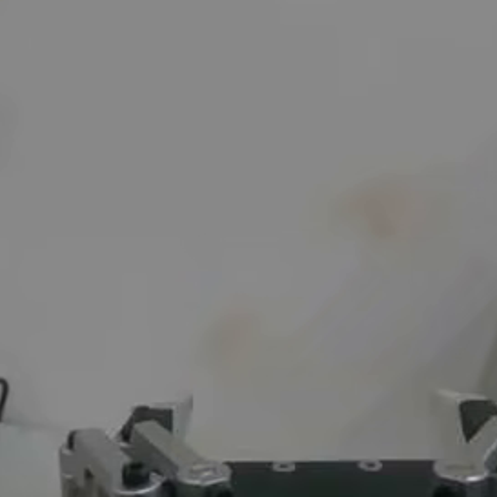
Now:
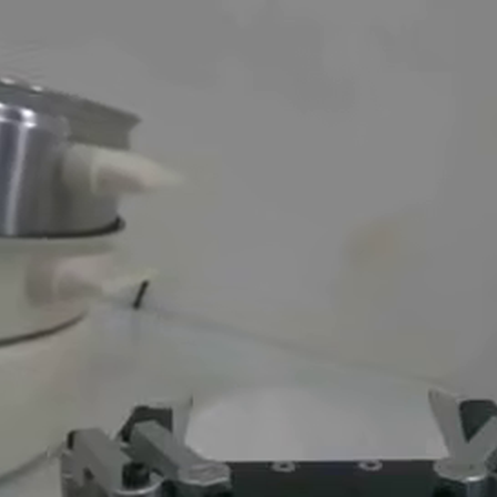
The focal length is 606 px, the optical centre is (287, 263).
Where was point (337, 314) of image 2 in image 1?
[207, 403]
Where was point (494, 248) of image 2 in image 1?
[350, 326]
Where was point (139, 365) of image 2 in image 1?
out of view
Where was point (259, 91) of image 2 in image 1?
[112, 193]
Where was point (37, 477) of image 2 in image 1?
out of view
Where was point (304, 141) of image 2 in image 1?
[161, 238]
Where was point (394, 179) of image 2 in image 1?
[249, 268]
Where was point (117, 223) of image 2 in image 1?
out of view
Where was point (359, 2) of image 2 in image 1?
[202, 106]
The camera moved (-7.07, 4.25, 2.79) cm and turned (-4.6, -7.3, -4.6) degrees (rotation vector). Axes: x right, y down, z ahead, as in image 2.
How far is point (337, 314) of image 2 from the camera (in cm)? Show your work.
Same point in image 1: (207, 403)
Lens distortion: small
With the camera's turn undone = (207, 403) rotated by (4.6, 7.3, 4.6) degrees = (276, 348)
Parallax in x = 276 − 337 = -61 px
Pixels from centre = 276 − 287 = -11 px
Depth = (focal length × move right − pixels from centre × move ahead) / parallax = (606 × (-7.07) − (-11) × 2.79) / (-61) = (-4284.42 − (-30.69)) / (-61) = -4253.73 / (-61) = 69.7 cm
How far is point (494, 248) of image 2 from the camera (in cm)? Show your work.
Same point in image 1: (350, 326)
Lens distortion: small
With the camera's turn undone = (350, 326) rotated by (4.6, 7.3, 4.6) degrees = (425, 286)
Parallax in x = 425 − 494 = -69 px
Pixels from centre = 425 − 287 = 138 px
Depth = (focal length × move right − pixels from centre × move ahead) / parallax = (606 × (-7.07) − 138 × 2.79) / (-69) = (-4284.42 − 385.02) / (-69) = -4669.44 / (-69) = 67.7 cm
